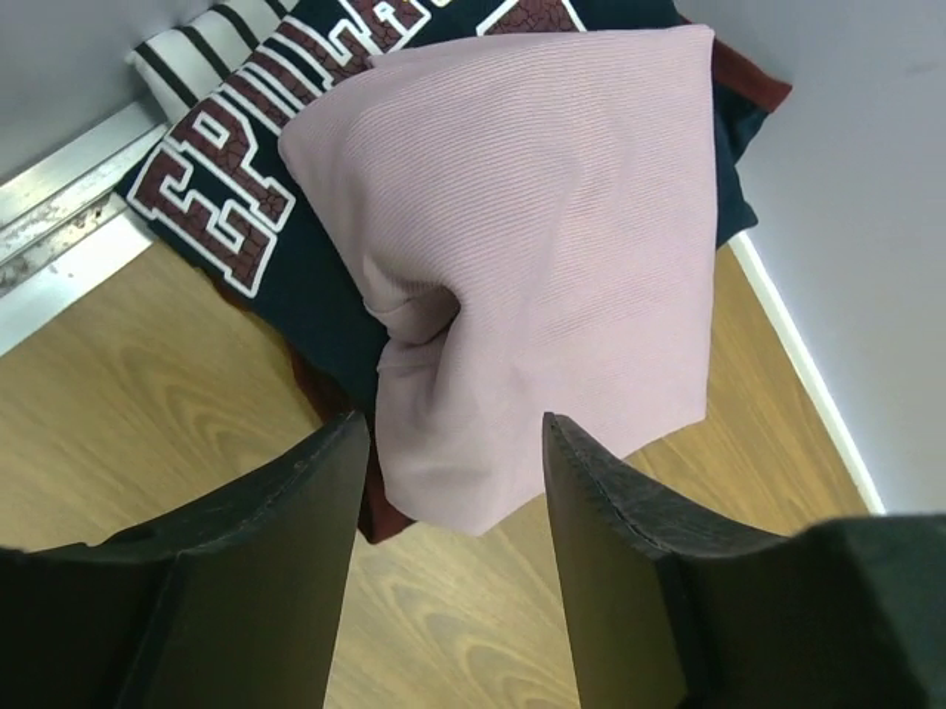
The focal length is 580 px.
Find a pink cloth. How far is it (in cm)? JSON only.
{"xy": [510, 188], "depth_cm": 19.4}
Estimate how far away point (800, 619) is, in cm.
3.8
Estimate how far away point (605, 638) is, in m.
0.079
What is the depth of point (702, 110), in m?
0.254
